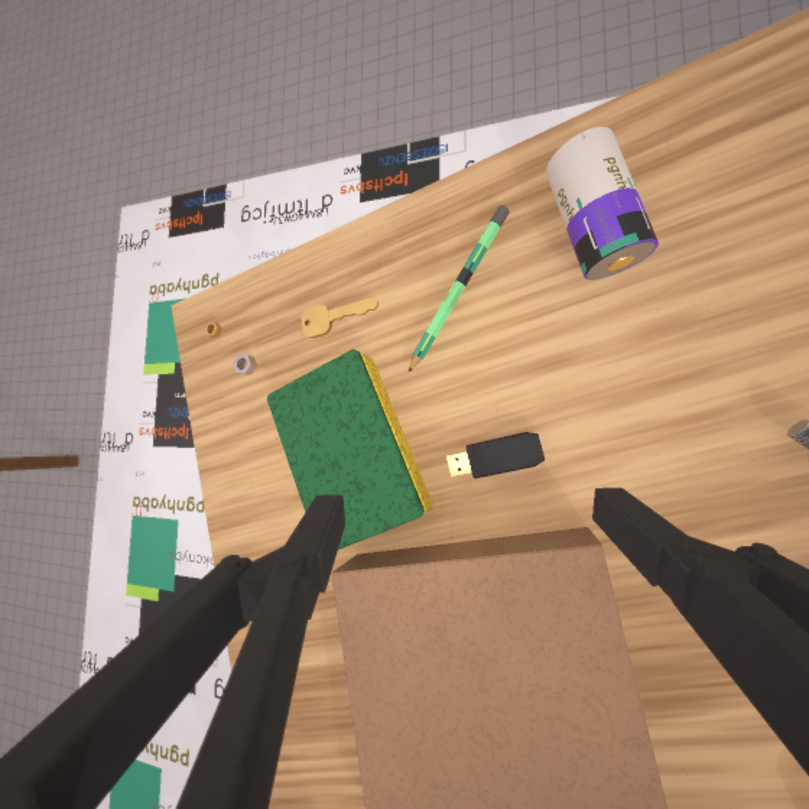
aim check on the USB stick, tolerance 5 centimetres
Yes
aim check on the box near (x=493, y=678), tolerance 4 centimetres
No
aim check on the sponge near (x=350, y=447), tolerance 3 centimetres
No
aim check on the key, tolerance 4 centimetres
No
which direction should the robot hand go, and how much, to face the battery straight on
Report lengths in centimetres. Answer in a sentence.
It needs 6.6 centimetres to the right and 11.6 centimetres up.
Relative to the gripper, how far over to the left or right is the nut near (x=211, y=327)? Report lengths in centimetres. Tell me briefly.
16.4 centimetres to the left.
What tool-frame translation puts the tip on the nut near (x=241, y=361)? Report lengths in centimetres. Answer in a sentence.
The fingertips need to go 13.7 centimetres to the left, 3.5 centimetres up and 13.4 centimetres forward.
